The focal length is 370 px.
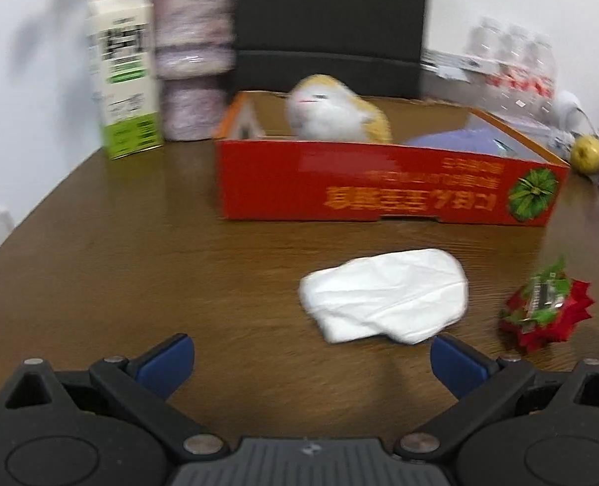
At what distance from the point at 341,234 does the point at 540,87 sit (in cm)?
53.6

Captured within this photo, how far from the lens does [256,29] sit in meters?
0.425

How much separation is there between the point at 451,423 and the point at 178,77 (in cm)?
48.9

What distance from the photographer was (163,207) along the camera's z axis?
1.081 ft

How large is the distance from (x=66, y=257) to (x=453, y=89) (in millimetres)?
529

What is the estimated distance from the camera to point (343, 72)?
18.04 inches

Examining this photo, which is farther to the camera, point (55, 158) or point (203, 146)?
point (55, 158)

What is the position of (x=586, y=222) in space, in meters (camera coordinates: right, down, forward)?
(0.339, -0.025, 0.341)

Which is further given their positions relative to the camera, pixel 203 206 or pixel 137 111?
pixel 137 111

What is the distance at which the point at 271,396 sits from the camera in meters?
0.170

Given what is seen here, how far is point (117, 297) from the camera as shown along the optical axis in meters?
0.224

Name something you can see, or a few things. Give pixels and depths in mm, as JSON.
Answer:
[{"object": "black paper bag", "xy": [334, 4], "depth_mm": 410}, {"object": "wooden table", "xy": [126, 232], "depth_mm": 293}]

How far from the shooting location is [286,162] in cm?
27.8

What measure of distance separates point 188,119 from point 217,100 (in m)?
0.048

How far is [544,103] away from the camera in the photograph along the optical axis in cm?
54.1

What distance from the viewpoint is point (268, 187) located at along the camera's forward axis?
0.952ft

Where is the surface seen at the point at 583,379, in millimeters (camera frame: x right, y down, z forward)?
(76, 37, 72)
